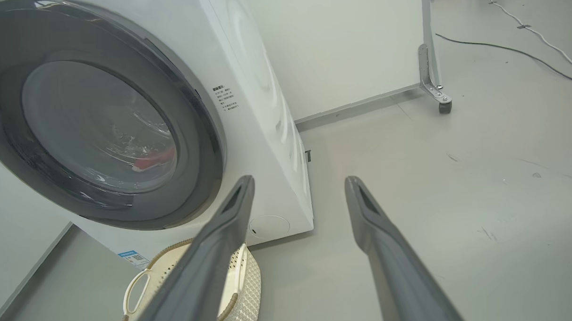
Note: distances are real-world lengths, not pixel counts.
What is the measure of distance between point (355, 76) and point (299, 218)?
653 mm

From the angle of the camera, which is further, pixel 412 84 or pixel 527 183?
pixel 412 84

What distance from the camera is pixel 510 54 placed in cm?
101.0

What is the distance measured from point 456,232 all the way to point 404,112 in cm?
58.9

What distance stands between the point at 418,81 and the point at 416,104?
0.299 ft

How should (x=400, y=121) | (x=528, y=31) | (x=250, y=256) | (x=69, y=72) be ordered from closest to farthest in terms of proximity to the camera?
(x=69, y=72) → (x=250, y=256) → (x=400, y=121) → (x=528, y=31)

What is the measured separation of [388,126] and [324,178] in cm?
36.0

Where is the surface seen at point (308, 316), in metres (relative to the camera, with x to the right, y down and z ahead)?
(0.048, 0.338, 0.474)

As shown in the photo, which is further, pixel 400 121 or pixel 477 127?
pixel 400 121

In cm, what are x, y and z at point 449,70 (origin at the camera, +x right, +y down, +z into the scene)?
(77.8, -43.0, 109.6)

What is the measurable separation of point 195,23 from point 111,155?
383mm

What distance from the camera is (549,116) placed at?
667 millimetres

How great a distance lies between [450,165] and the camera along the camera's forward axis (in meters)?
0.667

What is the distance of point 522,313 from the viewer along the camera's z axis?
35.0 centimetres

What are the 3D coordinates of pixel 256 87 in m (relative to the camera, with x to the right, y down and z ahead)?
(-0.063, -0.155, 0.502)

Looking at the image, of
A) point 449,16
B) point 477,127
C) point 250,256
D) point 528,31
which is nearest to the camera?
point 250,256

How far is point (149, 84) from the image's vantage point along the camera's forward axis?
367 millimetres

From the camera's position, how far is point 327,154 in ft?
3.049

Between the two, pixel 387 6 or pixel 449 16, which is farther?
pixel 449 16

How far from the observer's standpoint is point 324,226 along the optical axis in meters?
0.657

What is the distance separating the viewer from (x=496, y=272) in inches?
16.38

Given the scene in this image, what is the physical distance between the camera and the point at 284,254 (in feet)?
2.057

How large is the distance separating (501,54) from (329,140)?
2.936 ft
